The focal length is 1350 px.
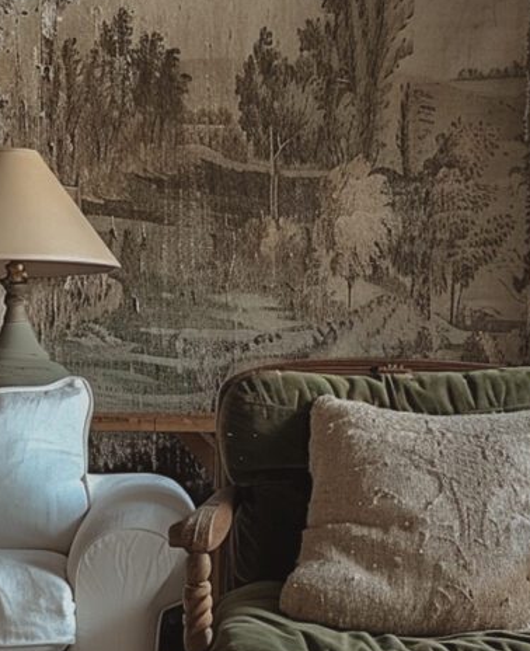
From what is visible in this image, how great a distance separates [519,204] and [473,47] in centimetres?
39

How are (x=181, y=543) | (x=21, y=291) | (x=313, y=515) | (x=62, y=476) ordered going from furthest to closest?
(x=21, y=291) → (x=62, y=476) → (x=313, y=515) → (x=181, y=543)

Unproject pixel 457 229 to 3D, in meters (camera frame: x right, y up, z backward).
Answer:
(0.47, 0.23, -3.35)

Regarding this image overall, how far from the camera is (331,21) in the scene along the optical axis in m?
3.36

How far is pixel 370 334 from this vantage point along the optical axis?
10.9 feet

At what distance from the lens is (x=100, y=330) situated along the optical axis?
3.30m

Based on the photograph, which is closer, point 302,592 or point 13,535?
point 302,592

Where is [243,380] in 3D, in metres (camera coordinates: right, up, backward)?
(-0.04, -0.10, -2.46)

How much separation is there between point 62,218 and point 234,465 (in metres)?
0.85

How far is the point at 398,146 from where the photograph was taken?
3.36m

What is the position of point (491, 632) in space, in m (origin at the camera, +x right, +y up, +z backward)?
(0.34, -0.46, -2.00)

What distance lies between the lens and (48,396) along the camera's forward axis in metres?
2.83

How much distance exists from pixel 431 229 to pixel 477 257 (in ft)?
0.43

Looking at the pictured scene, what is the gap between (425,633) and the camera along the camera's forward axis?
205cm

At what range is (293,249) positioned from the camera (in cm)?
334

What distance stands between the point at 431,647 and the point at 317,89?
5.94ft

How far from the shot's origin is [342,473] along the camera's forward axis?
7.40ft

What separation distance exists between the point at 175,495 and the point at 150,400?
85cm

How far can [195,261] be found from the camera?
3321mm

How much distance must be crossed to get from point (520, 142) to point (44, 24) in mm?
1193

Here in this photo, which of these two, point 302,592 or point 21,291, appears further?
point 21,291

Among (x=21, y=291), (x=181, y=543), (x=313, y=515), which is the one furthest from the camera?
(x=21, y=291)

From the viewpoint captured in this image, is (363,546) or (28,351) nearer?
(363,546)
